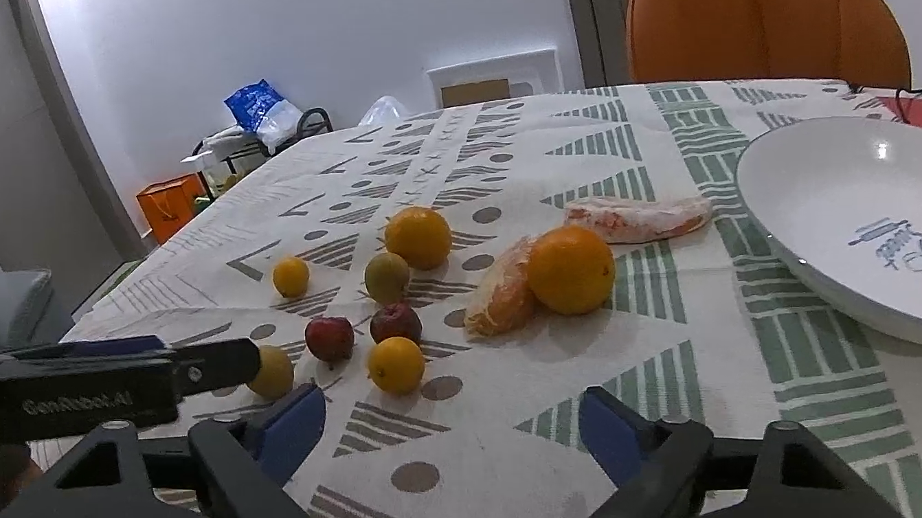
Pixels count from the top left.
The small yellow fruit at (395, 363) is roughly 25 millimeters across.
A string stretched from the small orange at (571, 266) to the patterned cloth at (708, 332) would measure 69 millimeters.
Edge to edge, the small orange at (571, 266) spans 40 millimeters.
